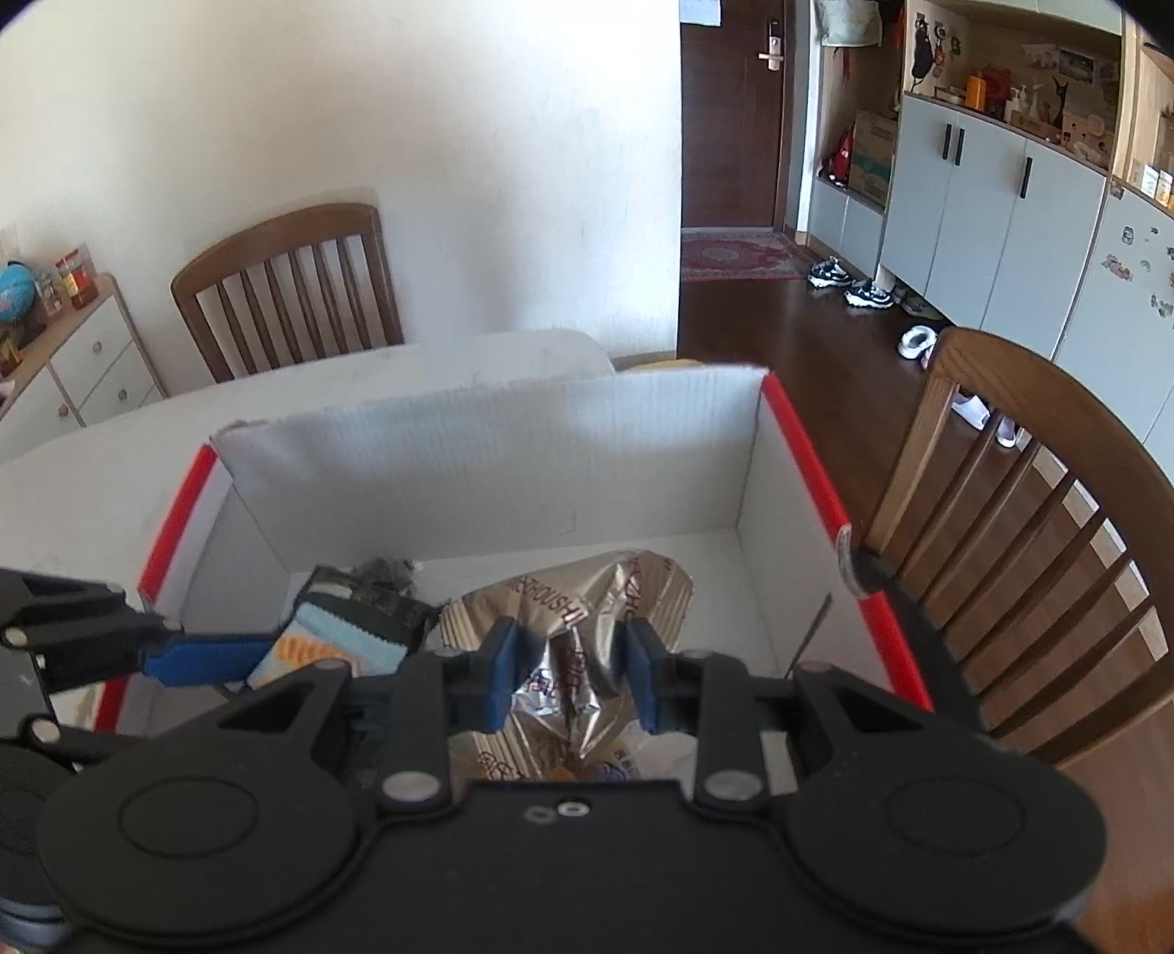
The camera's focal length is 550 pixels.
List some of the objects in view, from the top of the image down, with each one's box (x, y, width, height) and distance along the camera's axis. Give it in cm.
1. brown wooden door: [681, 0, 103, 227]; 206.3 cm
2. white cabinet: [880, 96, 82, 199]; 142.3 cm
3. white cabinet: [925, 117, 102, 211]; 138.3 cm
4. white cabinet: [808, 178, 39, 73]; 213.3 cm
5. white cabinet: [840, 196, 44, 81]; 193.7 cm
6. brown wooden chair: [171, 203, 232, 179]; 84.2 cm
7. red patterned rug: [682, 230, 135, 52]; 235.2 cm
8. black and white sneaker: [808, 257, 45, 31]; 208.6 cm
9. black and white sneaker: [845, 280, 50, 29]; 195.4 cm
10. white shoe: [898, 325, 39, 35]; 170.4 cm
11. white cardboard box: [140, 366, 788, 341]; 27.0 cm
12. white shoe: [952, 396, 38, 35]; 142.9 cm
13. white shoe: [996, 417, 23, 32]; 135.1 cm

